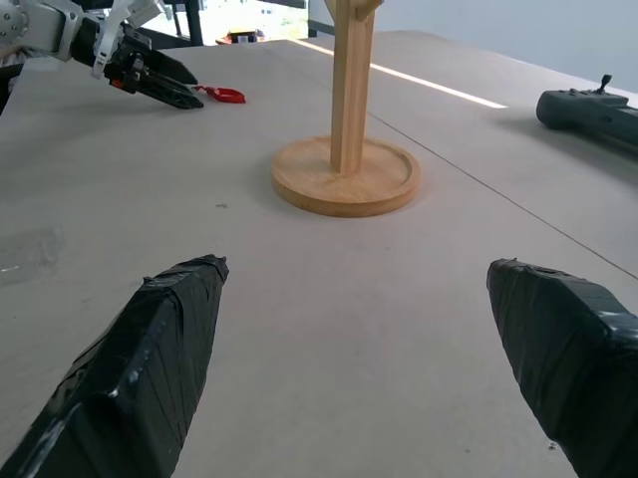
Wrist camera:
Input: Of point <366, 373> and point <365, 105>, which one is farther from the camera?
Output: Point <365, 105>
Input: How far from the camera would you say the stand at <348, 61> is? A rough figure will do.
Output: 27 cm
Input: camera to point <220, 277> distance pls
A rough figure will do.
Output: 10 cm
